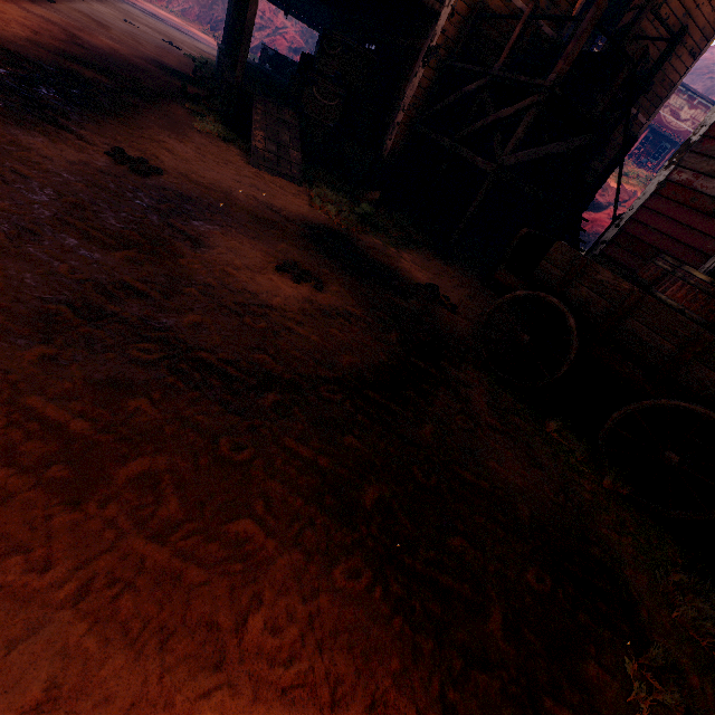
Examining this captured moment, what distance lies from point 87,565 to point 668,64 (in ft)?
53.6

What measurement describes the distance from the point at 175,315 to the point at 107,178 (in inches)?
103

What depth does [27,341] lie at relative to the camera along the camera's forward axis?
7.13ft

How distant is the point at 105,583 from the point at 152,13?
39.6m

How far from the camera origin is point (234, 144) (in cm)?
778

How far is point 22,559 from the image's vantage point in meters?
1.44

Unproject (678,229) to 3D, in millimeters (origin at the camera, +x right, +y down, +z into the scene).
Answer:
(4836, -1926, 5383)

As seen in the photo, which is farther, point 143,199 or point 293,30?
point 293,30

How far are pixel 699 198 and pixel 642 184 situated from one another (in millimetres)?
27386

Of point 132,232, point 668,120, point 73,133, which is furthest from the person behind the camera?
point 668,120

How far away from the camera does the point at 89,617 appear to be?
1.38 metres

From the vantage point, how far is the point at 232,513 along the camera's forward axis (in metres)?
1.91

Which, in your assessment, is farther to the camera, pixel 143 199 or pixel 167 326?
pixel 143 199

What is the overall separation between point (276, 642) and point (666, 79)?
53.2ft

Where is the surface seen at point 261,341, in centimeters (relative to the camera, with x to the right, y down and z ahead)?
(-83, -14, 312)

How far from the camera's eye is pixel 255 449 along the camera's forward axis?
2.26 m

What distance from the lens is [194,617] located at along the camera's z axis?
1.53 meters

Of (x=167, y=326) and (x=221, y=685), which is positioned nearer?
(x=221, y=685)

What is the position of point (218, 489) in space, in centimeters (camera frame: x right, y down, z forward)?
(-77, 73, 198)

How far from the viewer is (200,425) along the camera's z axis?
2238 mm

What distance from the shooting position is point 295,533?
1.97 m

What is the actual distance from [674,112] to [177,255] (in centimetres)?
4834

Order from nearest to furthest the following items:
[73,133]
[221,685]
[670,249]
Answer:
[221,685]
[73,133]
[670,249]
